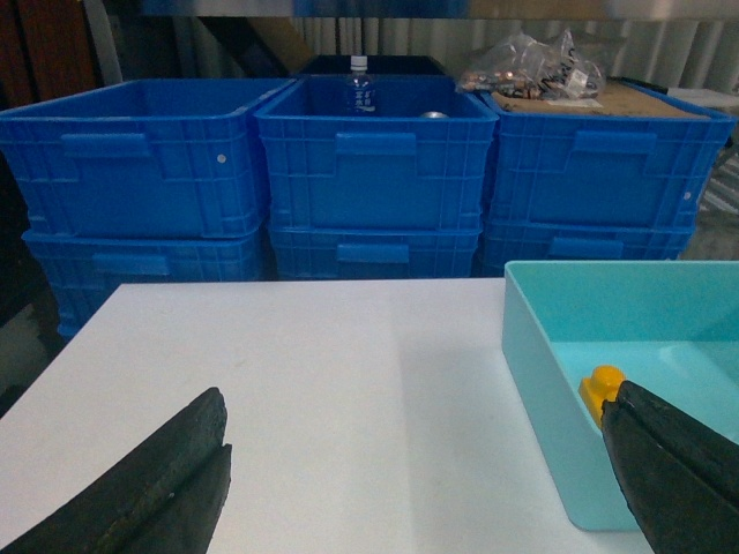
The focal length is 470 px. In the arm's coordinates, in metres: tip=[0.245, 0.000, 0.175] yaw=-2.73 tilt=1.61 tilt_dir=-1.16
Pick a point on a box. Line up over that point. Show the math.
Box: pixel (532, 347)
Going straight down, the gripper lands: below the image
Error right in the image ≈ 0.120 m
Error up in the image ≈ 0.245 m
Image right, in the arm's axes = (cos(yaw), sin(yaw)) = (cos(-2.73), sin(-2.73)) = (-0.916, -0.400)
Image up, in the arm's axes = (-sin(yaw), cos(yaw)) = (0.400, -0.916)
Move = error right * image right + error up * image up = 0.120 * (-0.916, -0.400) + 0.245 * (0.400, -0.916) = (-0.012, -0.272) m
New position = tip + move = (0.245, 0.000) + (-0.012, -0.272) = (0.233, -0.272) m
Distance to move = sqrt((-0.012)^2 + (-0.272)^2) = 0.272 m
Lined up before the move (within 0.02 m)? 0.272 >= 0.02, so no
